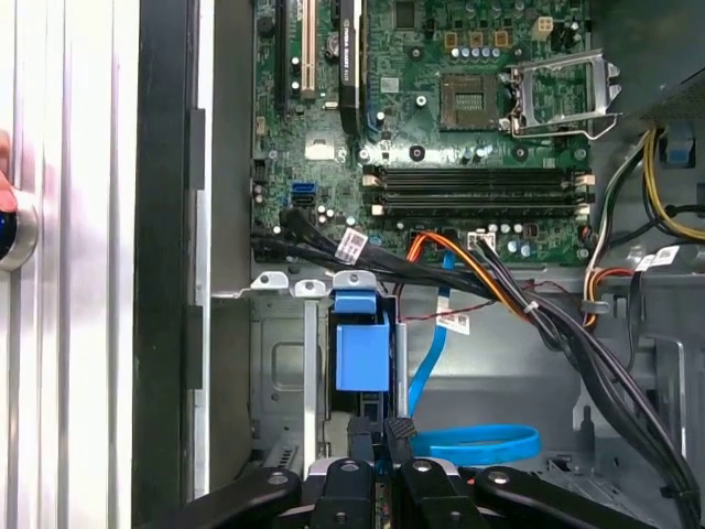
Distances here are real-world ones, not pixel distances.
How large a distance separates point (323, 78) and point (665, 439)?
300 millimetres

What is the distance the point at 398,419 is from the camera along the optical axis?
156 millimetres

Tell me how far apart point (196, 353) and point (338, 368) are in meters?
0.055

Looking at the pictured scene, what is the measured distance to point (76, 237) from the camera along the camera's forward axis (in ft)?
1.129

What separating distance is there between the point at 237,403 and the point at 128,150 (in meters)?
0.219

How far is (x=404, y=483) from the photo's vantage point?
0.108 metres

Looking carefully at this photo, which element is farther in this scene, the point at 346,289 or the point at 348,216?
the point at 348,216

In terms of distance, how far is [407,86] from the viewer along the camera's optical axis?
1.050 feet

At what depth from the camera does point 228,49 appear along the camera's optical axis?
0.714 ft

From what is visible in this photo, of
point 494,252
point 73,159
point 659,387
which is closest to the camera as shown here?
point 494,252

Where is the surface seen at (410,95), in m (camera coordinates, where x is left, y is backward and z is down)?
(-0.044, -0.320, -0.128)

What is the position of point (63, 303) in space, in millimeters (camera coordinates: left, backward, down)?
(226, -342, 27)

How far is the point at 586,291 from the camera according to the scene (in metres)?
0.296

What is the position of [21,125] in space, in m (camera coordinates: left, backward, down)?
(0.265, -0.349, -0.117)

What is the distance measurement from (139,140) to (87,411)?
0.883 feet

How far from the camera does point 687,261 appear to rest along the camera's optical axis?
0.226 m

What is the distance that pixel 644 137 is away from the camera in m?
0.304

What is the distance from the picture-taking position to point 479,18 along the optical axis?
1.049 feet

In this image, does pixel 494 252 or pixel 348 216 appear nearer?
pixel 494 252

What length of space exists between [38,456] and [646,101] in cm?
49.7

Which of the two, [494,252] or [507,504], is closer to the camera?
[507,504]

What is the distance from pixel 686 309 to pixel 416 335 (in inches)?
6.54

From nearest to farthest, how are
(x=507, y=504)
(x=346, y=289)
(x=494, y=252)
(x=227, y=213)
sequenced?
(x=507, y=504) < (x=346, y=289) < (x=227, y=213) < (x=494, y=252)
